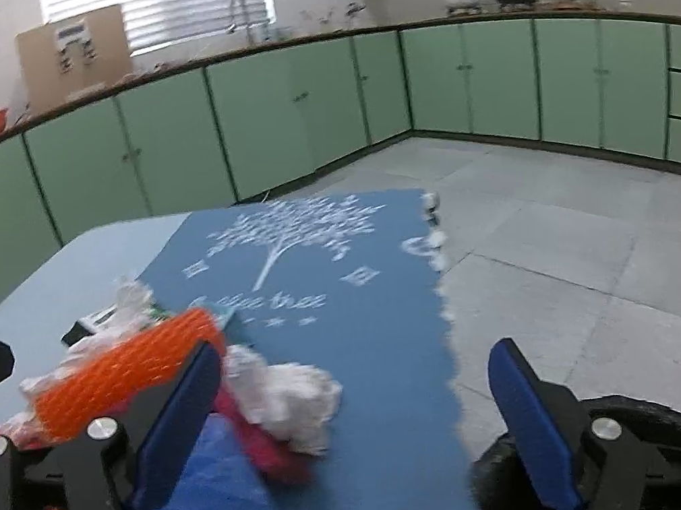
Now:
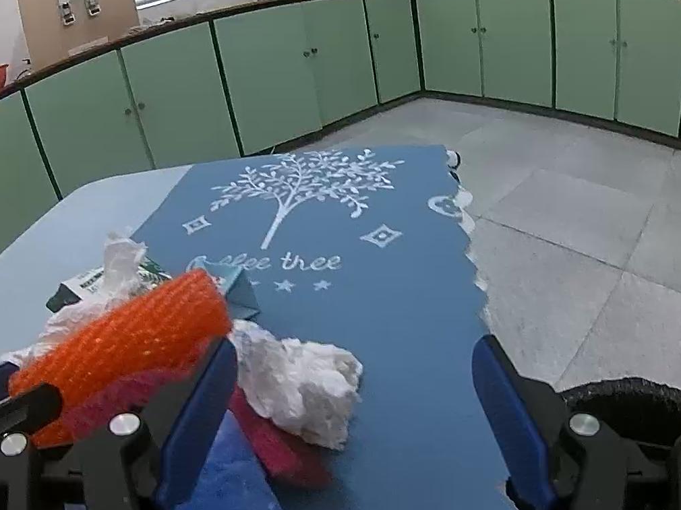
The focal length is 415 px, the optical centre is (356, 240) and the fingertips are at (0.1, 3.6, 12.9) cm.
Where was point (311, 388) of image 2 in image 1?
[293, 396]
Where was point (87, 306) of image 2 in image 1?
[102, 338]
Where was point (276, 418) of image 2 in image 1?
[264, 423]
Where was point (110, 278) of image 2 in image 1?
[121, 316]
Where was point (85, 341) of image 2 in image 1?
[103, 367]
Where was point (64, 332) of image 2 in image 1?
[83, 359]
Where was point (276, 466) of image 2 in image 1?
[265, 463]
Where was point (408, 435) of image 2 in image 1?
[381, 443]
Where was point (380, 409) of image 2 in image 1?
[360, 422]
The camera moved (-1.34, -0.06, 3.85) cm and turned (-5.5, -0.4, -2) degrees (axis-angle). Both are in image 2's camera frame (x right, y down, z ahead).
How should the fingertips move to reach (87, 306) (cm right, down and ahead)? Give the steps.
Match in image 1: (102, 338)
Lens distortion: noticeable, but triangulation still works here
Without the rotation = (102, 338) rotated by (5.5, 0.4, 2) degrees = (108, 288)
Shift in x = 108 - 87 = 21 px
Pixels from centre = 108 - 356 = -248 px
Depth = (focal length × move right - pixels from centre × move ahead) / shift = (415 × (-1.34) - (-248) × 3.85) / 21 = (-556.1 - (-954.8)) / 21 = 398.7 / 21 = 19.0 cm
Right of the camera ≈ -14.7 cm
Down from the camera ≈ 3.7 cm
Offset = (right, down, depth) - fingertips = (-14.7, 3.7, 19.0) - (0.1, 3.6, 12.9) = (-14.8, 0.1, 6.1) cm
Between the fingers? no
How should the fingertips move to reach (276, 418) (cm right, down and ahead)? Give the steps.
Match in image 1: (264, 423)
Lens distortion: too large to triangulate
Depth by eye ≈ 14.5 cm
Right of the camera ≈ -3.1 cm
Down from the camera ≈ 6.8 cm
Offset = (right, down, depth) - fingertips = (-3.1, 6.8, 14.5) - (0.1, 3.6, 12.9) = (-3.2, 3.2, 1.6) cm
Between the fingers? no
